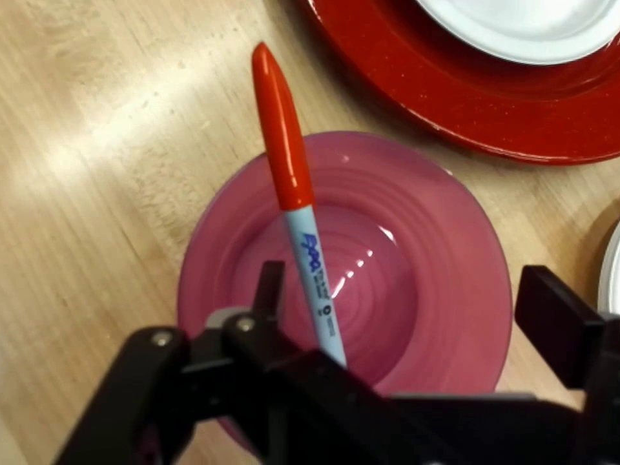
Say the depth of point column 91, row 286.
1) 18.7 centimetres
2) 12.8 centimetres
1
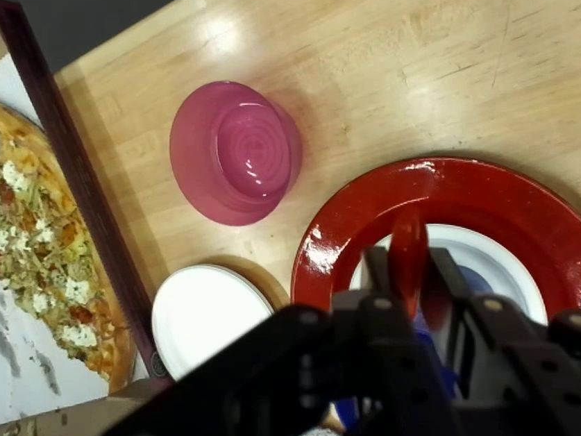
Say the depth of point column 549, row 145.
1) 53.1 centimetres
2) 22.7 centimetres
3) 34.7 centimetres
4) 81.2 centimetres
3
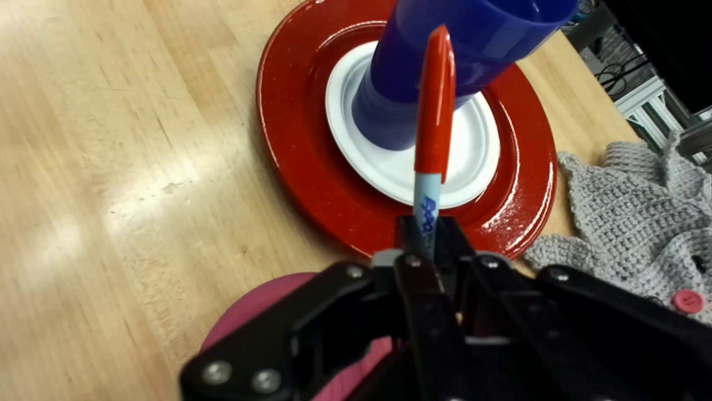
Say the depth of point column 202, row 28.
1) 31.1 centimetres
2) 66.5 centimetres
1
